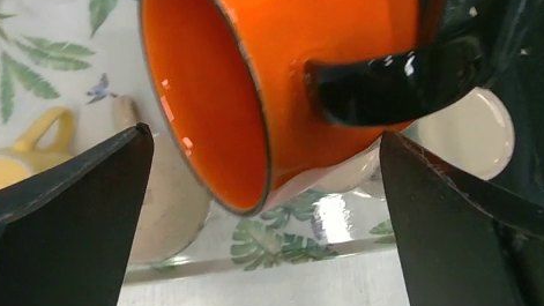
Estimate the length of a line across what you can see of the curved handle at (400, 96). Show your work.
True size: about 1.4 cm
Edge pixels: (393, 55), (405, 121)
Apparent size = sqrt((405 - 393)^2 + (121 - 55)^2) = 67 px
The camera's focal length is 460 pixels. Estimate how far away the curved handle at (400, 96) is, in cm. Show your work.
Distance = focal length * true size / apparent size = 460 * 1.4 / 67 = 9.6 cm
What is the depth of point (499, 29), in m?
0.12
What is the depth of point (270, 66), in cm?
10.8
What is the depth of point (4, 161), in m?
0.31
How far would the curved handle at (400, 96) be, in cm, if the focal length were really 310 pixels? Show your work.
Distance = focal length * true size / apparent size = 310 * 1.4 / 67 = 6.5 cm
